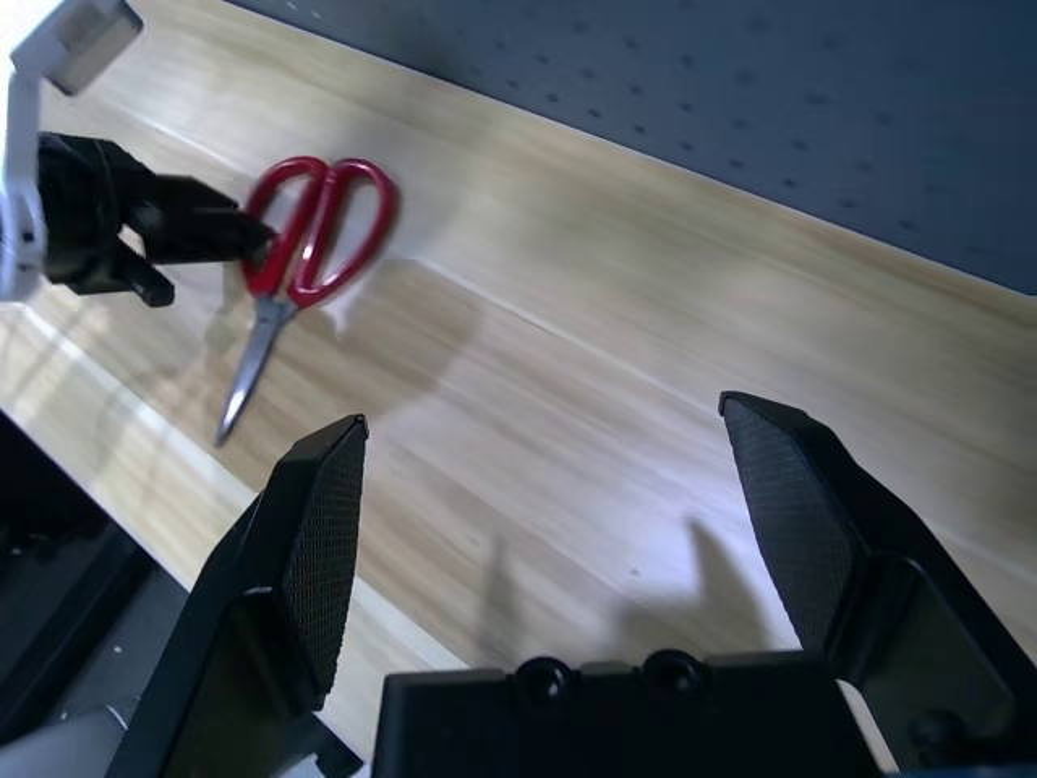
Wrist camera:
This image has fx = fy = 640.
> Measure longest side of the handle at (308, 290). (Unit: centimeters)
7.5
